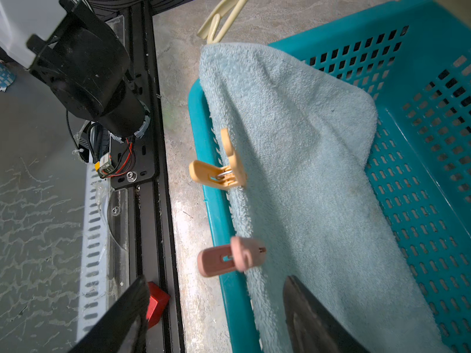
- Fingertips: closer than 0.094 m to the red block at (157, 301)?
- no
- Does the end effector need a leftward or rightward shift to align with the pale-blue terry towel at (306, 171)?
- right
- Does the TCP fall short of the pale-blue terry towel at (306, 171) after 0.2 m along its heading?
- no
- As viewed from the wrist camera, by how much is the pale-blue terry towel at (306, 171) above or below the gripper's line in m?
- up by 0.005 m
